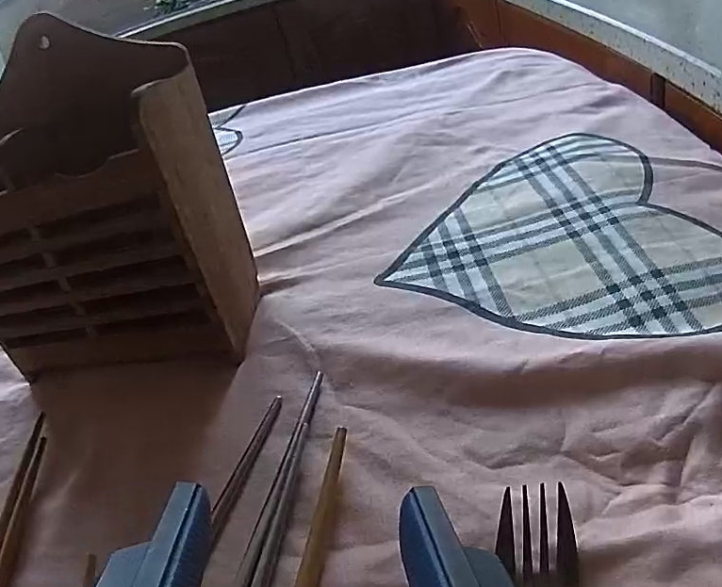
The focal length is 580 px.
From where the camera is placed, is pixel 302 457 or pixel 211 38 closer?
pixel 302 457

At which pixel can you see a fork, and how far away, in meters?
[566, 564], 0.158 meters

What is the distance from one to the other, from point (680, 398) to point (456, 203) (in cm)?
19.1

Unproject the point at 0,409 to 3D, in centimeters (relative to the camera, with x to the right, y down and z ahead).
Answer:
(-20.3, 6.2, 27.8)

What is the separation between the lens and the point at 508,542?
0.545ft

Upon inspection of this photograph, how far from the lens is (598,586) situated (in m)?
0.152

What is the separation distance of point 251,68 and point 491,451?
1.271 meters

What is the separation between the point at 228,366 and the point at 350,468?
0.301 feet

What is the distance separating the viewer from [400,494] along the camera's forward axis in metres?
0.198

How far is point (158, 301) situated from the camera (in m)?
0.257

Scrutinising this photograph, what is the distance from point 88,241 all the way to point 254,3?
1157 millimetres

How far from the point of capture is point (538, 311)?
26.0cm

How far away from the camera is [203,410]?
9.94 inches

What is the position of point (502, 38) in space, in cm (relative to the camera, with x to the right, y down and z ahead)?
(23.1, -40.8, 84.6)

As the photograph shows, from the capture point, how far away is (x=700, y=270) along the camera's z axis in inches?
9.95

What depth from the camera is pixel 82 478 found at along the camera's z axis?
0.230 metres

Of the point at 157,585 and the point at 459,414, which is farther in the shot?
the point at 459,414

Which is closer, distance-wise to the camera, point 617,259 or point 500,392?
point 500,392
